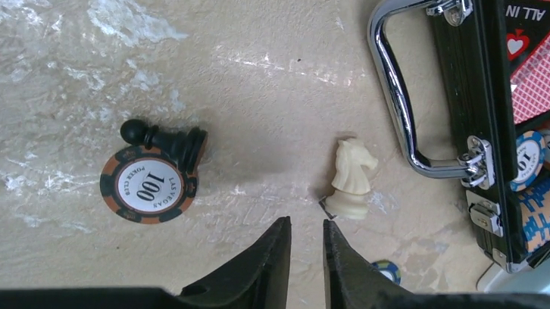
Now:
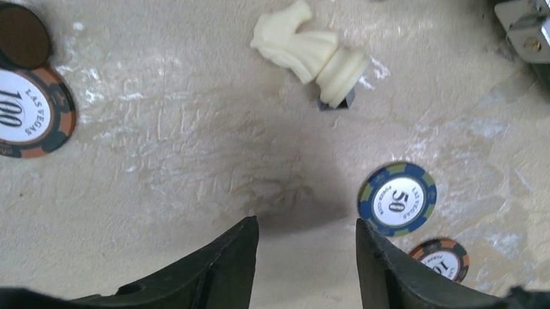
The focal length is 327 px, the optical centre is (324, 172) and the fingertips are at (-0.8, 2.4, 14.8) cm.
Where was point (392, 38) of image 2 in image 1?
[406, 188]
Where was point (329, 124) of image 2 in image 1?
[354, 231]
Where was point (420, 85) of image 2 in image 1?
[412, 216]
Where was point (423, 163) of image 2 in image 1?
[398, 263]
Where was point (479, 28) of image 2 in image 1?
[451, 191]
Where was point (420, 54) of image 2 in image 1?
[418, 200]
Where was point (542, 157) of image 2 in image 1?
[460, 267]
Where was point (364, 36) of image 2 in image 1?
[392, 184]
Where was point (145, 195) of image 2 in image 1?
[213, 260]
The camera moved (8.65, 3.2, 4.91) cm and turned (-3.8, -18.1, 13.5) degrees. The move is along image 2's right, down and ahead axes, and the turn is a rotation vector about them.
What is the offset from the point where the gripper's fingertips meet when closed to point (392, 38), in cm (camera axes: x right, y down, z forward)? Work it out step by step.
In image 1: (406, 188)
Lens distortion: small
Corrected for the turn = (406, 188) rotated by (3.8, 18.1, -13.5) degrees = (528, 131)
Parallax in x = 528 - 392 = 136 px
Pixels from centre = 528 - 324 = 204 px
Depth = (focal length × move right - pixels from centre × move ahead) / parallax = (327 × 8.65 - 204 × 4.91) / 136 = (2828.55 - 1001.64) / 136 = 1826.91 / 136 = 13.4 cm
Right of the camera = (x - centre x) × depth / focal length = (392 - 324) × 13.4 / 327 = 2.8 cm
Down from the camera = (y - centre y) × depth / focal length = (38 - 172) × 13.4 / 327 = -5.5 cm
From the fingertips = (right, down, depth) - fingertips = (2.8, -5.5, 13.4) - (-0.8, 2.4, 14.8) = (3.6, -7.9, -1.4) cm
Would closing now pinch that exact spot? no
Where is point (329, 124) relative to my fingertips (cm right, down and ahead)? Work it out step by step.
In image 1: (354, 231)
Lens distortion: small
Corrected for the turn = (354, 231) rotated by (3.8, 18.1, -13.5) degrees = (475, 191)
Parallax in x = 475 - 329 = 146 px
Pixels from centre = 475 - 324 = 151 px
Depth = (focal length × move right - pixels from centre × move ahead) / parallax = (327 × 8.65 - 151 × 4.91) / 146 = (2828.55 - 741.41) / 146 = 2087.14 / 146 = 14.3 cm
Right of the camera = (x - centre x) × depth / focal length = (329 - 324) × 14.3 / 327 = 0.2 cm
Down from the camera = (y - centre y) × depth / focal length = (124 - 172) × 14.3 / 327 = -2.1 cm
From the fingertips = (right, down, depth) - fingertips = (0.2, -2.1, 14.3) - (-0.8, 2.4, 14.8) = (1.0, -4.5, -0.5) cm
Would closing now pinch that exact spot? no
